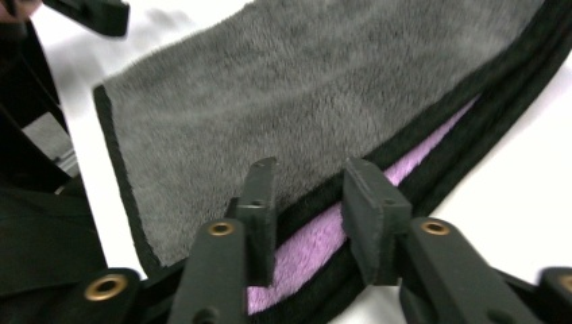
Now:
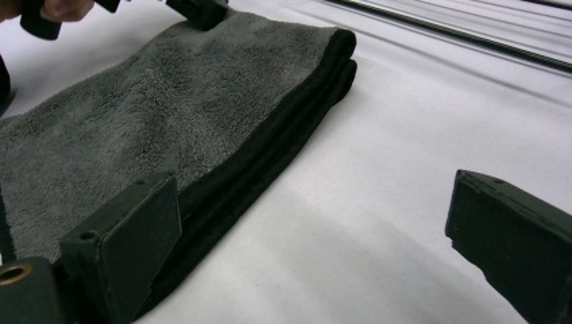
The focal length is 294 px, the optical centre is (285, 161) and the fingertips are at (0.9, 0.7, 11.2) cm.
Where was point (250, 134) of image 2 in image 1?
[412, 117]
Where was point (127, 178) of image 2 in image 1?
[256, 157]
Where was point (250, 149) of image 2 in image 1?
[411, 136]
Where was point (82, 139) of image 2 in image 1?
[196, 105]
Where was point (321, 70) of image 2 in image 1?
[527, 43]
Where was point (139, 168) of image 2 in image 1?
[269, 147]
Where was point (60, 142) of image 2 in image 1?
[173, 105]
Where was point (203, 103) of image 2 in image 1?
[347, 70]
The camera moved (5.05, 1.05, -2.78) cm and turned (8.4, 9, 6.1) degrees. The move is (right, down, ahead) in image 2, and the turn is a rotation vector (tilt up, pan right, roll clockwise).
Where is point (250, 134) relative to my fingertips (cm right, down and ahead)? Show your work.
Same point in image 1: (412, 117)
Lens distortion: small
With the camera's turn undone = (412, 117) rotated by (-8.4, -9, -6.1) degrees = (356, 152)
Shift in x = 356 - 250 = 106 px
Pixels from centre = 356 - 285 = 71 px
Depth = (focal length * move right - pixels from centre * move ahead) / shift = (294 * 5.05 - 71 * (-2.78)) / 106 = (1484.7 - (-197.38)) / 106 = 1682.08 / 106 = 15.9 cm
Right of the camera = (x - centre x) * depth / focal length = (250 - 285) * 15.9 / 294 = -1.9 cm
Down from the camera = (y - centre y) * depth / focal length = (134 - 161) * 15.9 / 294 = -1.5 cm
Offset = (right, down, depth) - fingertips = (-1.9, -1.5, 15.9) - (0.9, 0.7, 11.2) = (-2.8, -2.2, 4.7) cm
If I closed now, would that point be between the fingertips? no
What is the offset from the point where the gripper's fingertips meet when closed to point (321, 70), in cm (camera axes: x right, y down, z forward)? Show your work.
Same point in image 1: (527, 43)
Lens distortion: small
With the camera's turn undone = (527, 43) rotated by (-8.4, -9, -6.1) degrees = (440, 81)
Shift in x = 440 - 321 = 119 px
Pixels from centre = 440 - 285 = 155 px
Depth = (focal length * move right - pixels from centre * move ahead) / shift = (294 * 5.05 - 155 * (-2.78)) / 119 = (1484.7 - (-430.9)) / 119 = 1915.6 / 119 = 16.1 cm
Right of the camera = (x - centre x) * depth / focal length = (321 - 285) * 16.1 / 294 = 2.0 cm
Down from the camera = (y - centre y) * depth / focal length = (70 - 161) * 16.1 / 294 = -5.0 cm
Offset = (right, down, depth) - fingertips = (2.0, -5.0, 16.1) - (0.9, 0.7, 11.2) = (1.1, -5.7, 4.9) cm
If I closed now, would that point be between the fingertips? no
